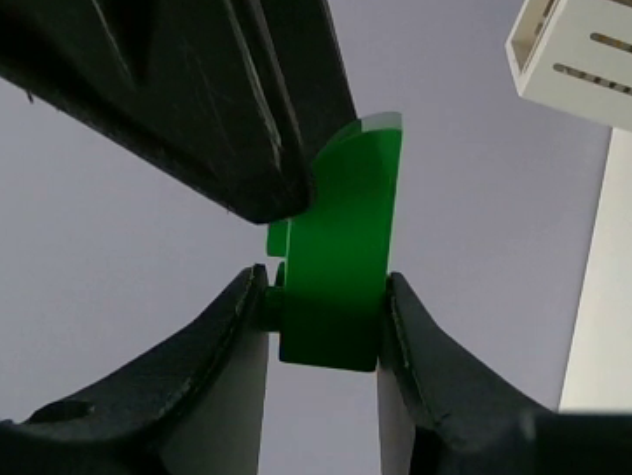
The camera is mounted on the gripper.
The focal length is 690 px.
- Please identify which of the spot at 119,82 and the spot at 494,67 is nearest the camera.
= spot at 119,82
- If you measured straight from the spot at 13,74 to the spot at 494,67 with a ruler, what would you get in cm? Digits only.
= 58.9
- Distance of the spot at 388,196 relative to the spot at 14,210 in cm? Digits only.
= 53.0
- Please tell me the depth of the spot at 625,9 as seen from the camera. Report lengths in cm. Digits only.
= 47.1
